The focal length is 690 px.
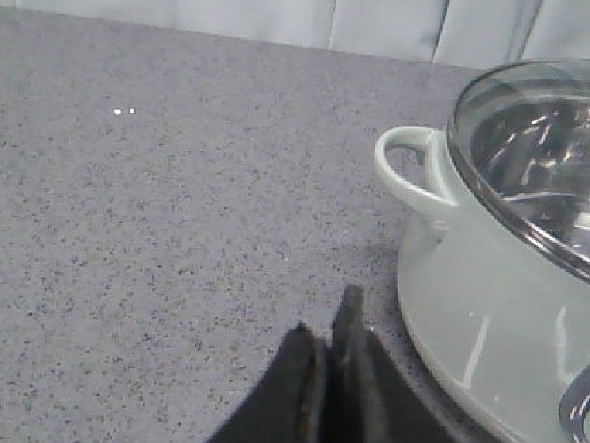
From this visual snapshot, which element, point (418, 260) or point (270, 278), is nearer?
point (418, 260)

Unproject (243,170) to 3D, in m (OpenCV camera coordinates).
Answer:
(-0.040, -0.040, 0.546)

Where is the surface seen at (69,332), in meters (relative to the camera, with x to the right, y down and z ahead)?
(-0.126, 0.062, 0.399)

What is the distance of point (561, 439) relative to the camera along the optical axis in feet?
1.027

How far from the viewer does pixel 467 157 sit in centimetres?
34.0

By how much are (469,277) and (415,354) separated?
0.101 meters

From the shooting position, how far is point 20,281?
426 millimetres

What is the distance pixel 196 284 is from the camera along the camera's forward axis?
1.438 ft

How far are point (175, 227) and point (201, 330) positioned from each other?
0.097 m

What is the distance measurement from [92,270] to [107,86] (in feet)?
0.785

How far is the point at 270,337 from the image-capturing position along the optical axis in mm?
410

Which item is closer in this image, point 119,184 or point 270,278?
point 270,278

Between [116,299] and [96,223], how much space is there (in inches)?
2.93

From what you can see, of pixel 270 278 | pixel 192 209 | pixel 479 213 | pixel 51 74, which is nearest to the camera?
pixel 479 213

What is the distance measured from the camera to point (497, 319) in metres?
0.314

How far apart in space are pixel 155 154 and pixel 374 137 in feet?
0.622

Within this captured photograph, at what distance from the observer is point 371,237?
0.494 m

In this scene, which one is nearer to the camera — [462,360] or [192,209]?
[462,360]

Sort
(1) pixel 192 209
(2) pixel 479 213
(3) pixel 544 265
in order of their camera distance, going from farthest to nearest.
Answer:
1. (1) pixel 192 209
2. (2) pixel 479 213
3. (3) pixel 544 265

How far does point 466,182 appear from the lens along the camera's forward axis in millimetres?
326

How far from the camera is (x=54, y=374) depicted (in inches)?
14.75

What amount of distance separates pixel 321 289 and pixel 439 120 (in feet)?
0.889

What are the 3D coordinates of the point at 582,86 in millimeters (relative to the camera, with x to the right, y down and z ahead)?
(180, -85, 426)
